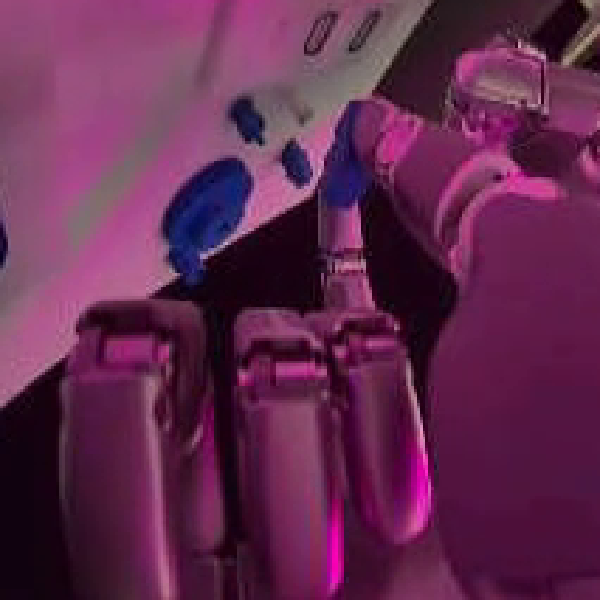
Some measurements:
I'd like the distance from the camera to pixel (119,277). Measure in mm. 234 millimetres
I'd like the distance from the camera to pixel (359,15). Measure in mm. 177 millimetres
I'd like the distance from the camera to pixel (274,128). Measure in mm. 234 millimetres
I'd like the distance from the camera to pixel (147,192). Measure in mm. 194 millimetres
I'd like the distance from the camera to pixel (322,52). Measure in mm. 184 millimetres
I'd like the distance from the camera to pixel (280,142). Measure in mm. 255 millimetres
